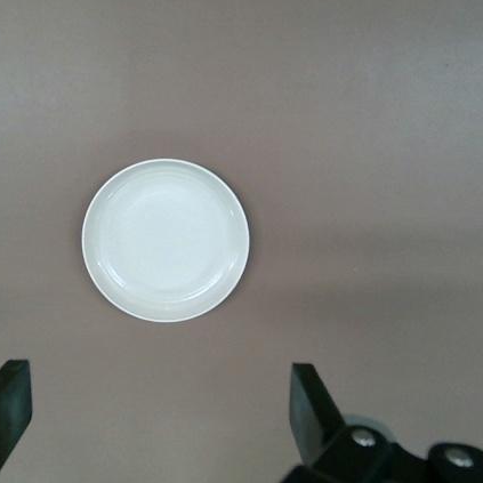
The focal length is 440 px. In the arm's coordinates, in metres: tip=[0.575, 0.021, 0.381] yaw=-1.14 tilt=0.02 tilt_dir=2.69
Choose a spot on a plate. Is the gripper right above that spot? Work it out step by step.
Plate: pixel (166, 230)
Spot straight below the gripper: (185, 221)
Gap right in the picture ≈ -0.023 m
Gap up in the picture ≈ -0.010 m
Picture right, in the arm's axes = (cos(yaw), sin(yaw)) = (cos(-1.14), sin(-1.14)) = (0.418, -0.909)
Picture up, in the arm's axes = (-sin(yaw), cos(yaw)) = (0.909, 0.418)
Move = gap right × picture right + gap up × picture up = -0.023 × (0.418, -0.909) + (-0.010) × (0.909, 0.418) = (-0.019, 0.017) m
New position = tip + move = (0.575, 0.021) + (-0.019, 0.017) = (0.556, 0.038) m
Length of the move = √((-0.019)² + 0.017²) = 0.025 m
Lined up (within 0.02 m)? 0.025 ≥ 0.02, so no
